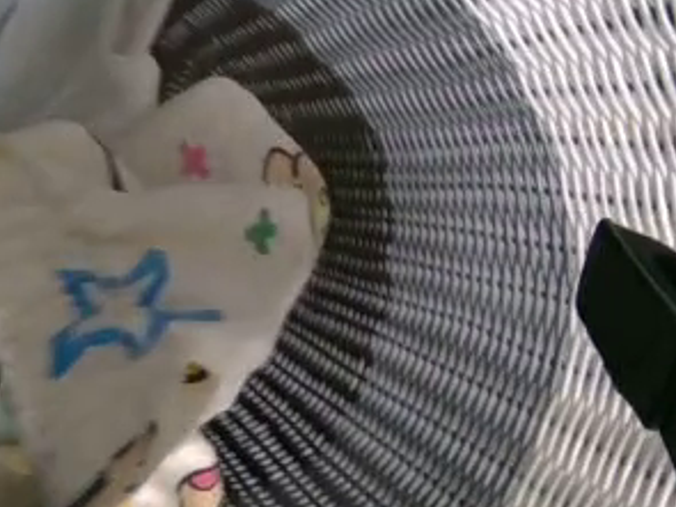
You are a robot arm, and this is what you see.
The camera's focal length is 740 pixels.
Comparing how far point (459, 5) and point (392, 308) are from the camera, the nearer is point (459, 5).
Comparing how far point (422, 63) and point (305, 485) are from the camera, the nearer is point (422, 63).
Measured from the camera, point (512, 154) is 47.7 cm away.
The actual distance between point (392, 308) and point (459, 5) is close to 25.4 cm.
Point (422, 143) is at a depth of 52.6 cm.
